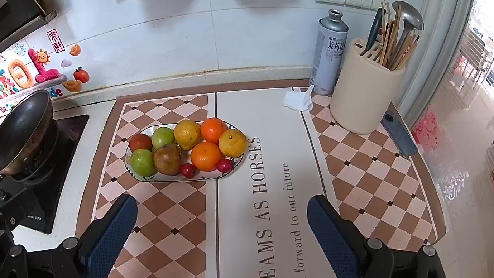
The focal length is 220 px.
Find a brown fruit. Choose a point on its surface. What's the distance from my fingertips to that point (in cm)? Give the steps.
Where the fingertips would meet: pixel (223, 196), depth ≈ 12.9 cm
Brown fruit: pixel (167, 159), depth ≈ 42.7 cm
Forward = object depth - fingertip depth = 42.7 - 12.9 = 29.8 cm
Right of the fingertips ≈ -10.6 cm
Down from the fingertips ≈ 1.2 cm
Straight-line distance = √(forward² + right² + down²) = √(29.8² + (-10.6)² + 1.2²) = 31.7 cm
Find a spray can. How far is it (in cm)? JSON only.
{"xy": [329, 53], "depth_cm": 48.0}
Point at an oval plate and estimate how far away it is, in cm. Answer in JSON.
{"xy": [132, 169], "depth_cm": 46.1}
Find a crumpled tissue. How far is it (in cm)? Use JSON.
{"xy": [298, 101], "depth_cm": 56.4}
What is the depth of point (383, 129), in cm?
49.0
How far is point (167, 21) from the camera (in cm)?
49.3
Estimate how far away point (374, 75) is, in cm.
36.1
